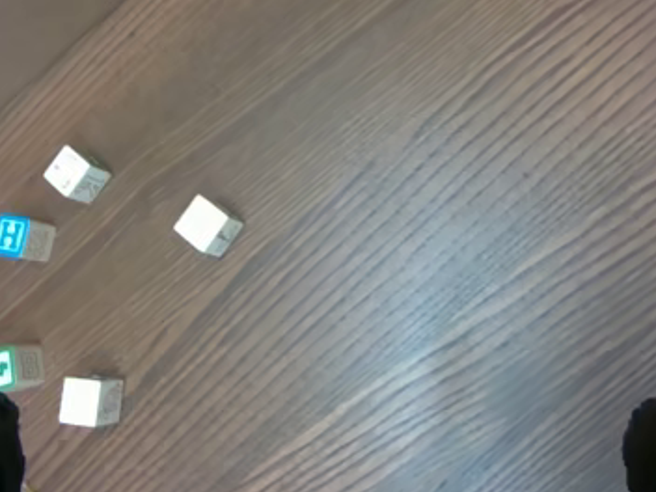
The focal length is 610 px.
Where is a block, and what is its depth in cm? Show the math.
Position in the image: (207, 226)
Endpoints: (185, 213), (230, 243)
Size in pixels = sqrt((230 - 185)**2 + (243 - 213)**2) = 54 px
True size ~ 3.8 cm
Distance = focal length * true size / size in pixels = 610 * 3.8 / 54 = 42.9 cm
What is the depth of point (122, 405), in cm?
44.3
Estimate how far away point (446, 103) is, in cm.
42.1
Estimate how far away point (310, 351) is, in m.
0.414
